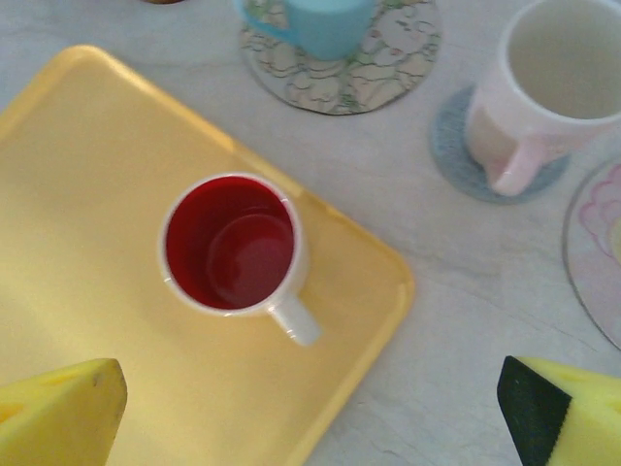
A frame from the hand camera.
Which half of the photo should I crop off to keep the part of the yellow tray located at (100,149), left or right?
Right
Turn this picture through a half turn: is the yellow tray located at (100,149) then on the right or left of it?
Right
